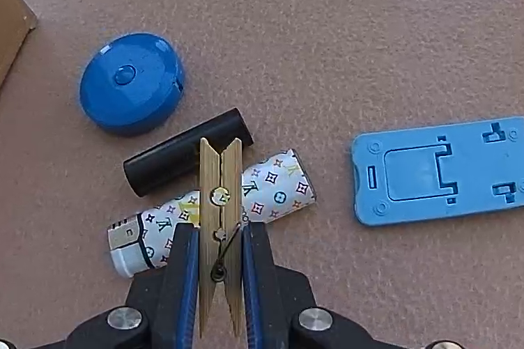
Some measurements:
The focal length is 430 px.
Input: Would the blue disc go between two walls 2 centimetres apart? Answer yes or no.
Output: no
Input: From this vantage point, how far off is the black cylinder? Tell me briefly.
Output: The camera is 16.8 centimetres from the black cylinder.
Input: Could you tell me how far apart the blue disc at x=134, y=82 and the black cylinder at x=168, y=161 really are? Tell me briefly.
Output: Somewhere around 4.3 centimetres.
